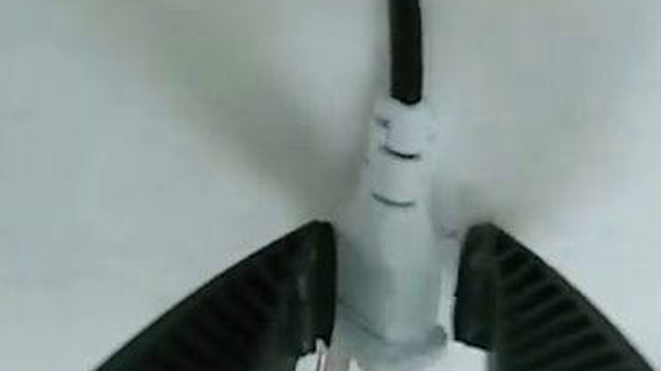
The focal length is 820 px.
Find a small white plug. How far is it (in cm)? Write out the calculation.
Pixel: (390, 332)
Edge pixels: (340, 261), (440, 274)
Size in the image = sqrt((440 - 340)^2 + (274 - 261)^2) = 101 px
Real size: about 1.6 cm
Distance from the camera = focal length * real size / size in the image = 820 * 1.6 / 101 = 13.0 cm
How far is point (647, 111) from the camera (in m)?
0.107
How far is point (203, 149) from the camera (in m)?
0.123
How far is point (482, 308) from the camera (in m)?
0.112
